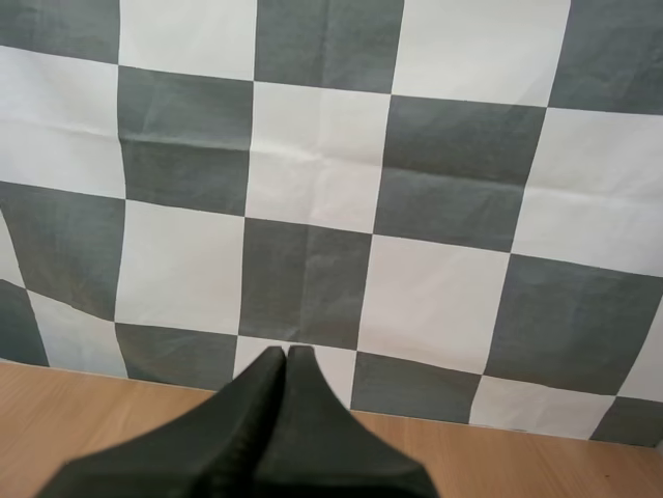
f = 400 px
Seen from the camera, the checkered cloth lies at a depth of 45 cm.
